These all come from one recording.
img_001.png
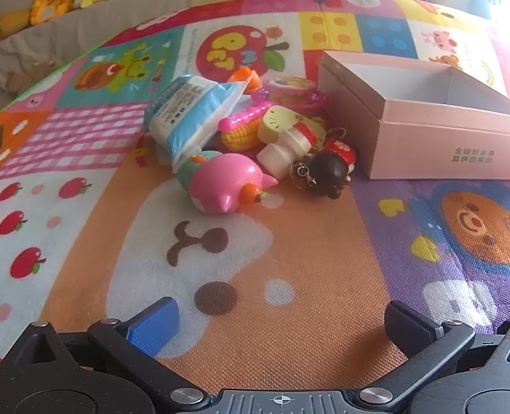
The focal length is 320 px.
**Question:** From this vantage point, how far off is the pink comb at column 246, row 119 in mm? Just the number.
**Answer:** 256

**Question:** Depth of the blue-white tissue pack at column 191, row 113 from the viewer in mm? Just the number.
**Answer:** 249

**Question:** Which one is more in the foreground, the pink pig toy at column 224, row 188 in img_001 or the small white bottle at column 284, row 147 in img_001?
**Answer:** pink pig toy

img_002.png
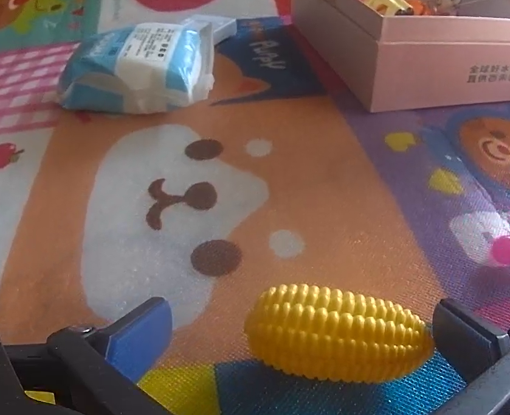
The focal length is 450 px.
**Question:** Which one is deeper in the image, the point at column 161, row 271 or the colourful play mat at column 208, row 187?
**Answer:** colourful play mat at column 208, row 187

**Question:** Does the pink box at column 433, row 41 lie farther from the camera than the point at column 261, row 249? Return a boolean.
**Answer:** True

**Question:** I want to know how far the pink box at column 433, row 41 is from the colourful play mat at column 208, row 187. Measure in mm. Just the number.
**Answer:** 172

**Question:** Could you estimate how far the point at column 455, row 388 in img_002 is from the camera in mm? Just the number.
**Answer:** 147

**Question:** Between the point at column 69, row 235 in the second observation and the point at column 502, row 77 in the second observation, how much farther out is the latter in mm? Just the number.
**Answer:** 73

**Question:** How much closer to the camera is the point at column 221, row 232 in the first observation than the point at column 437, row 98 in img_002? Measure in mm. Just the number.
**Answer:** 90

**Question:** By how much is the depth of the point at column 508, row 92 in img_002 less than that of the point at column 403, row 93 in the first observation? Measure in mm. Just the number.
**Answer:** 82

